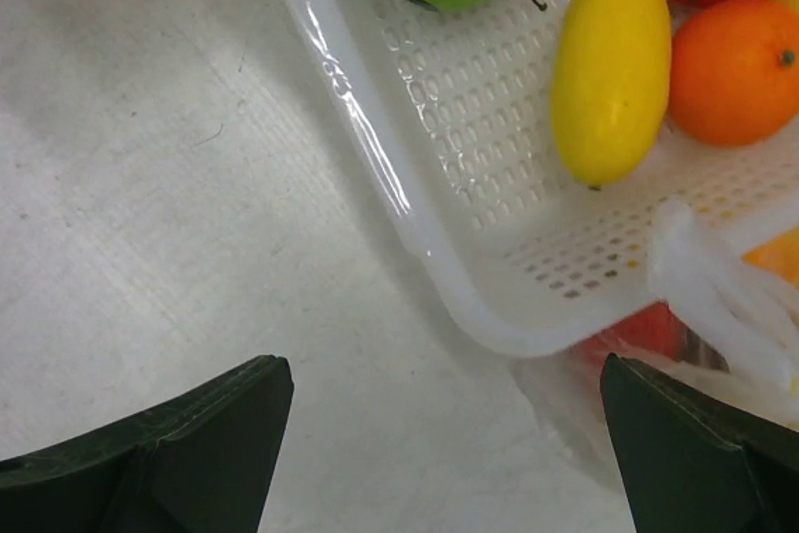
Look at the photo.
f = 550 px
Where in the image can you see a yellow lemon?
(x=610, y=69)

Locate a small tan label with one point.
not visible

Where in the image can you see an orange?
(x=740, y=69)

